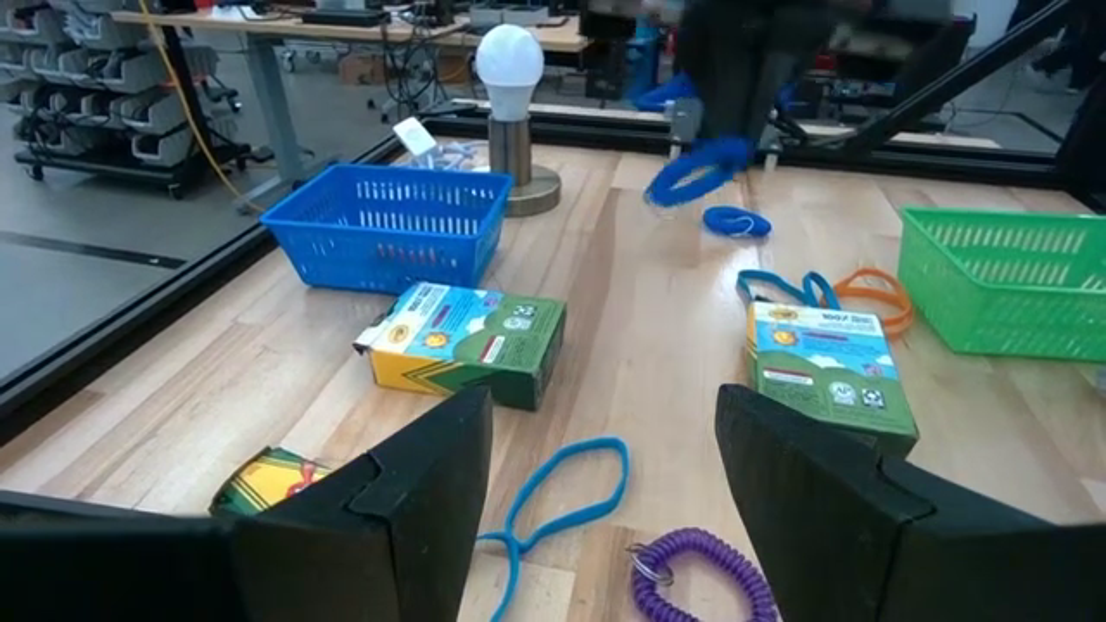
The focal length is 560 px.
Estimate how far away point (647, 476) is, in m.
0.270
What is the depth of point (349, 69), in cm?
382.9
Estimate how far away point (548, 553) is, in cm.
23.5
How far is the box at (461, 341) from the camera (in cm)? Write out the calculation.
Actual size ≈ 10.9 cm
Endpoints: (369, 327), (555, 357)
Size in pixels = √((555 − 369)² + (357 − 327)²) = 188 px
Depth = focal length × actual size ÷ size in pixels = 560 × 10.9 ÷ 188 = 32.5 cm
